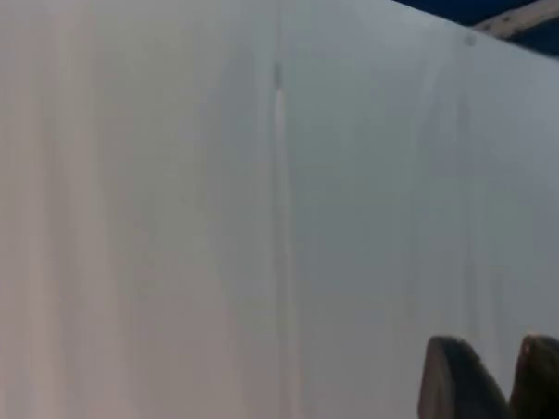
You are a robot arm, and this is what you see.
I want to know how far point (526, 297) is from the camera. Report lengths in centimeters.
~105.4 cm.
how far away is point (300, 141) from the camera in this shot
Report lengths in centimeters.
~88.1 cm.
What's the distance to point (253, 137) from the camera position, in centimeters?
~84.0 cm.
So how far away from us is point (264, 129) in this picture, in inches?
~33.5 in.
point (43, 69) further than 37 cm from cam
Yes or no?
Yes.
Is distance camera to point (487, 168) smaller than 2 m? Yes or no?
Yes.
